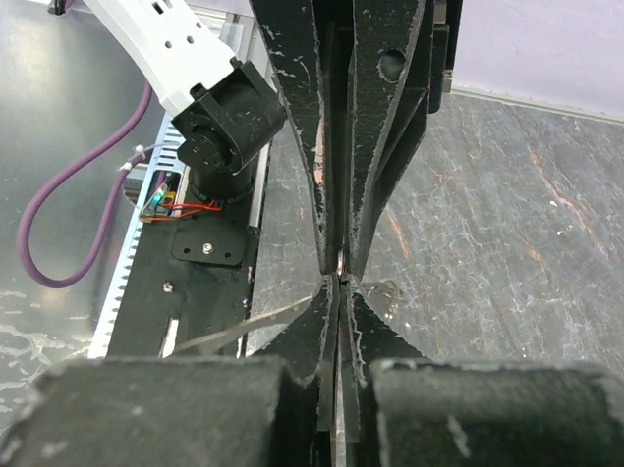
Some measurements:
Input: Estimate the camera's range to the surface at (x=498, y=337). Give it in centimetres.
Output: ~44.0 cm
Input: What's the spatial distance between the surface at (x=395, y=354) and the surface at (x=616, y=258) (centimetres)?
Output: ~57.8 cm
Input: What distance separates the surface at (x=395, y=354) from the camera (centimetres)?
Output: ~7.9 cm
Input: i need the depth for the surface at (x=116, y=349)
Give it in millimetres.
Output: ~382 mm
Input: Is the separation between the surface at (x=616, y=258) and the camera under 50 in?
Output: Yes
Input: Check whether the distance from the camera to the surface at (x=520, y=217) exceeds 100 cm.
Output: No
